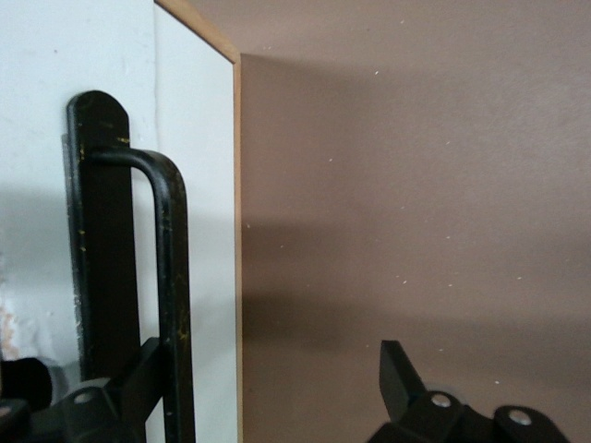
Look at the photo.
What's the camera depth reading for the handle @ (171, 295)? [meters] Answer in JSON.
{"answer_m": 0.134}
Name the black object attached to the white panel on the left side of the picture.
A pull handle with a backplate
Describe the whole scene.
A white panel with a wood-coloured edge fills the left side, with a worn black pull handle mounted on it. To the right is a plain brown surface with small pale specks and soft shadows. Black gripper fingers reach in from the bottom of the view.
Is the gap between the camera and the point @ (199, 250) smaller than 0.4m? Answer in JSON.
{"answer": true}
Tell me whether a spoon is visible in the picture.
No, there is no spoon in view.
